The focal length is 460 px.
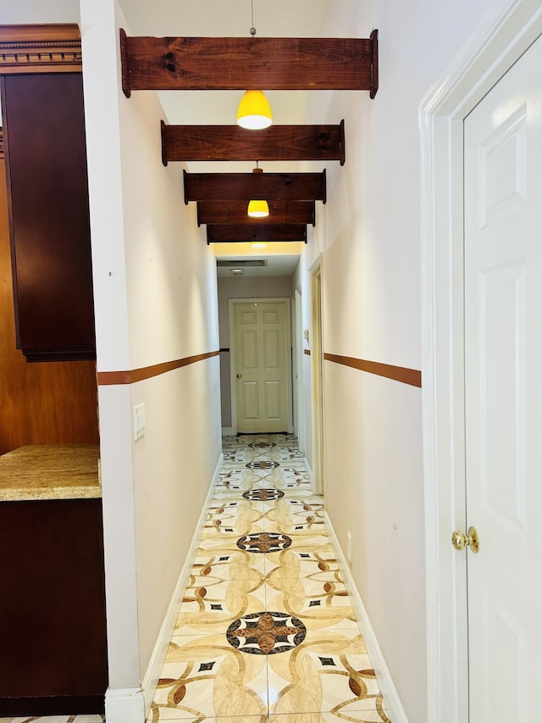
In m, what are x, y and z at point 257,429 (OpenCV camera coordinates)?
(-0.21, 1.07, 7.21)

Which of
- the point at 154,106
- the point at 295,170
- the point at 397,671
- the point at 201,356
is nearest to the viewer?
the point at 397,671

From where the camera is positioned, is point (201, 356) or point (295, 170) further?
point (295, 170)

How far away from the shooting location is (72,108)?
1770 mm

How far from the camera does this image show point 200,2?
265 centimetres

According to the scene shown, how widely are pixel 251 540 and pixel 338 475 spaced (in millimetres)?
901

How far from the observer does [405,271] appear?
4.75 ft

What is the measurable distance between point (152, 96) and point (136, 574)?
82.8 inches

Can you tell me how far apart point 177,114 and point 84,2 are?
2492mm

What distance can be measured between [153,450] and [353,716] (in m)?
1.31

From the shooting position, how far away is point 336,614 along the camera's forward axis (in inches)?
94.4

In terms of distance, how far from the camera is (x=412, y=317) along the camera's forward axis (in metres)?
1.39

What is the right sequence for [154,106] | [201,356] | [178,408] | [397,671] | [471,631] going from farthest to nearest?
[201,356] → [178,408] → [154,106] → [397,671] → [471,631]

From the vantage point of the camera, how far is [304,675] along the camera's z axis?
198cm

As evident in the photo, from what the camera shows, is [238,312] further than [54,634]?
Yes

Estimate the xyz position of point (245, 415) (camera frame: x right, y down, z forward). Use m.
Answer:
(-0.41, 0.86, 7.21)

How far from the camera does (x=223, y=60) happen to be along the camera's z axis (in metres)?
1.67

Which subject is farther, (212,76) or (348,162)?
(348,162)

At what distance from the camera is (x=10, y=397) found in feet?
8.16

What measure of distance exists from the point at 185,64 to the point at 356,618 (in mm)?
2614

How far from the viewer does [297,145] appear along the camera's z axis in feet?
8.23

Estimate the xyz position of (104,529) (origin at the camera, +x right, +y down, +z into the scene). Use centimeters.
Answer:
(-63, 63, 171)

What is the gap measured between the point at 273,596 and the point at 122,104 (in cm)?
251
